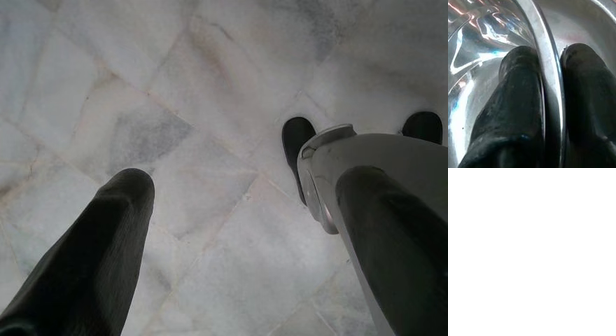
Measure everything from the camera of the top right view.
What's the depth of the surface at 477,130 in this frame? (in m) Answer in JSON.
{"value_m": 0.061}
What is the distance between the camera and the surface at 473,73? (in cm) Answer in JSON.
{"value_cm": 15.8}
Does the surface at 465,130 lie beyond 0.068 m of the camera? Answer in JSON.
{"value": true}
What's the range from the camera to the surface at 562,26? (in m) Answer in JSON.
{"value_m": 0.136}
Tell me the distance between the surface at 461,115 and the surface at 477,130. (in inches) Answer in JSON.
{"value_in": 4.2}
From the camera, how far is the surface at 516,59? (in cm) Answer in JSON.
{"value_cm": 8.0}
